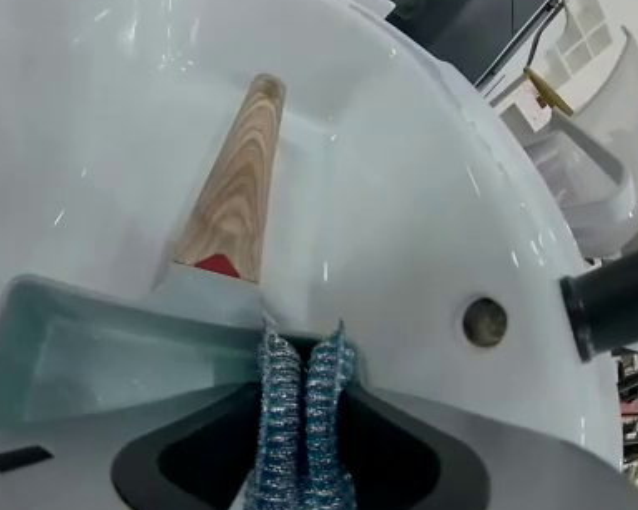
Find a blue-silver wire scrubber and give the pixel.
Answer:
[278, 444]

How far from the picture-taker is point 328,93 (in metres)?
0.212

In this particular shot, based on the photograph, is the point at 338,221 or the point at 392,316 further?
the point at 338,221

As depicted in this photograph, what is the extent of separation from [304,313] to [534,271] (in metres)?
0.120

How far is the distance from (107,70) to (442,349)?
25.6cm

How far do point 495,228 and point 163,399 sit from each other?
0.176 metres

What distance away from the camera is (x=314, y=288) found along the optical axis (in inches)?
6.32

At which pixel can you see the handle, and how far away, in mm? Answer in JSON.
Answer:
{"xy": [233, 183], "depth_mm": 112}

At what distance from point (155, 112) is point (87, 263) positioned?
0.397 feet

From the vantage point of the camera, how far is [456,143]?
12.4cm

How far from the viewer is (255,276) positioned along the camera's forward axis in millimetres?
109

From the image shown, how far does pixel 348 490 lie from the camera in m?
0.071

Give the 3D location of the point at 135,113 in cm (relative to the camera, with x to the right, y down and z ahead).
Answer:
(-12.8, -10.2, 14.0)

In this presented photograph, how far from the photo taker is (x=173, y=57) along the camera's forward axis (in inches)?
6.29

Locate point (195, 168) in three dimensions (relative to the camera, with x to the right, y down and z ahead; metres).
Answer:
(-0.081, -0.058, 0.151)

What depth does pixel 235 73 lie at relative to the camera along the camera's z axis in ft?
0.622

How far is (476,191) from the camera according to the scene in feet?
0.352

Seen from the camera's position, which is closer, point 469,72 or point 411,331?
point 411,331

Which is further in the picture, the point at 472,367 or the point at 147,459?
the point at 472,367
